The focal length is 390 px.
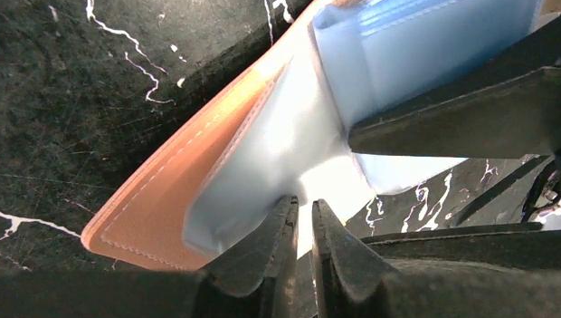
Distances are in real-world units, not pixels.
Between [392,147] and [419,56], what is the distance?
0.112 feet

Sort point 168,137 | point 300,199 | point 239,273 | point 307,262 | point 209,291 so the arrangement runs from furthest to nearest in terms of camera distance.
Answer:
1. point 307,262
2. point 300,199
3. point 168,137
4. point 239,273
5. point 209,291

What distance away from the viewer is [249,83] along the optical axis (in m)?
0.100

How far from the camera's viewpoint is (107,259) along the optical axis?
0.122 metres

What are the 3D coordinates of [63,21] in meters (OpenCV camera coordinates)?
(-0.042, -0.027, 0.079)

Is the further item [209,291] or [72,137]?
[72,137]

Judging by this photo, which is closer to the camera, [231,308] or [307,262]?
[231,308]

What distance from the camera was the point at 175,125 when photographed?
10.6 cm

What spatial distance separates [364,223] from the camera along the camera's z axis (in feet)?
0.663

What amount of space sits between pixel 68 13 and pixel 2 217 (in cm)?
5.2

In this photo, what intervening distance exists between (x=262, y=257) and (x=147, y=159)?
0.141ft

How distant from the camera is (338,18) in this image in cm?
10.0

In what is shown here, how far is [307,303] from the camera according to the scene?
0.221m

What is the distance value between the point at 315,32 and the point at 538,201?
37.6 centimetres

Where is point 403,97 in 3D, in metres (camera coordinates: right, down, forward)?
(0.039, -0.020, 0.122)

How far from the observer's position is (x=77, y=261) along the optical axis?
0.116 metres

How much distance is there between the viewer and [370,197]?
18.3 centimetres

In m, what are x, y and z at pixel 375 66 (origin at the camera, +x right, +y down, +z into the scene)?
(0.028, -0.027, 0.111)

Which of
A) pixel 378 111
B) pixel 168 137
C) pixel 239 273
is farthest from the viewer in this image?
pixel 378 111

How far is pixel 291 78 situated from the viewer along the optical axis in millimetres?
108

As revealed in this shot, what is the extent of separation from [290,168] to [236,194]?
2.1cm

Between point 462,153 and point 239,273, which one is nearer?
point 239,273
